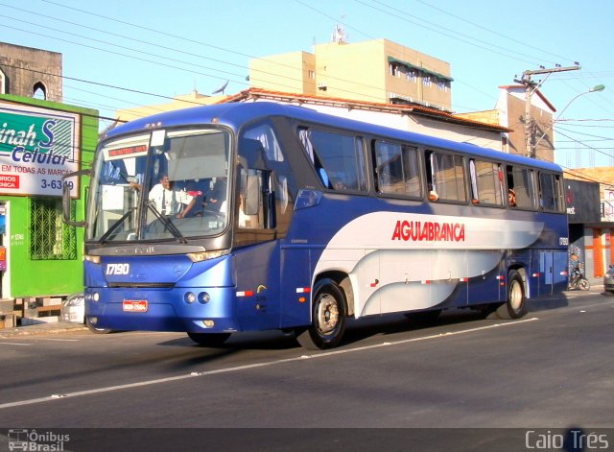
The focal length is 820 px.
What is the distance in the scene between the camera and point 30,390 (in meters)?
9.53

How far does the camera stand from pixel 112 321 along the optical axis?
11594mm

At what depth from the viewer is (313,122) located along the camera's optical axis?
13008mm

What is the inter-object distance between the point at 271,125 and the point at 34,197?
38.6ft

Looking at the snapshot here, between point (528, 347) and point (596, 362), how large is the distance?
5.53 ft

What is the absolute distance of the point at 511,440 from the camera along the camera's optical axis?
276 inches

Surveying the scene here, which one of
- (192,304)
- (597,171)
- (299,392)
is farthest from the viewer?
(597,171)

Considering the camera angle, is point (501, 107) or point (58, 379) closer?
point (58, 379)

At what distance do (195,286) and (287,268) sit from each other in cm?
158

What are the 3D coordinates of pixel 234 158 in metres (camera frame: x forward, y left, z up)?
(11.17, 0.99, 0.91)

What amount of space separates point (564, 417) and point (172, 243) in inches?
219

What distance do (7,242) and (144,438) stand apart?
620 inches

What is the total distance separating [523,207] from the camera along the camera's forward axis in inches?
767

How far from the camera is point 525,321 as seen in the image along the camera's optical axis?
60.1 feet

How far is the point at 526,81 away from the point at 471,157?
78.3ft

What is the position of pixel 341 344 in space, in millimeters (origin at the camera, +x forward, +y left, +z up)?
(14055, -584, -2039)

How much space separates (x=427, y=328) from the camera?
1736cm

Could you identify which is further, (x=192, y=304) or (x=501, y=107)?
(x=501, y=107)

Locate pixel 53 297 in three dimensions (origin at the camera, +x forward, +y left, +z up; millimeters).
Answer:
(22328, 6910, -1959)

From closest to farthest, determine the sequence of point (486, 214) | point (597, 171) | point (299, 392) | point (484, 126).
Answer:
point (299, 392) → point (486, 214) → point (484, 126) → point (597, 171)

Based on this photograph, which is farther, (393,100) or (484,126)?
(393,100)

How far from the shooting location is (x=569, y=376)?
33.9 ft

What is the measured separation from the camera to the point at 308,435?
281 inches
